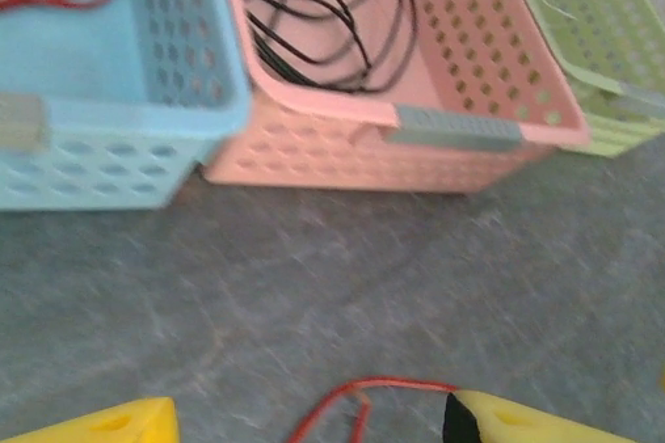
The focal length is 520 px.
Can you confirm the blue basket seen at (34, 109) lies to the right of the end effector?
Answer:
no
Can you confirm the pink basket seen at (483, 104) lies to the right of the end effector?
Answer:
yes
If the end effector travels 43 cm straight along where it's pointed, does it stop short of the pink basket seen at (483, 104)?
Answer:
no
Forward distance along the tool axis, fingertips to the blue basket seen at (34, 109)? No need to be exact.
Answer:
7 cm
